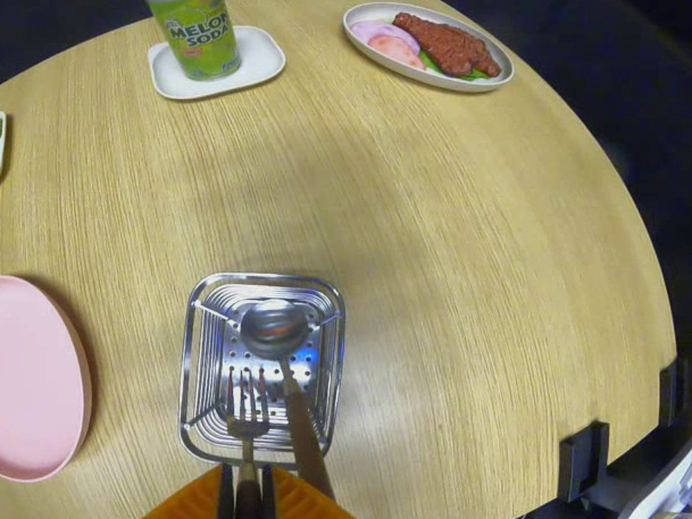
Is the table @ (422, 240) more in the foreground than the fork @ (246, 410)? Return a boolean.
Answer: false
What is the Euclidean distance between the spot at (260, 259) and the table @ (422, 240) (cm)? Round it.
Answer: around 13 centimetres
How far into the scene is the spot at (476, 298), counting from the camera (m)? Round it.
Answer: around 0.29 metres
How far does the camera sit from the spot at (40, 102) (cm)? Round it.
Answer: around 32 centimetres
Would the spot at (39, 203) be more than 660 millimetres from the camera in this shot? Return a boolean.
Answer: false
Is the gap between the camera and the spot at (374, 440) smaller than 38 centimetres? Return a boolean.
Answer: true
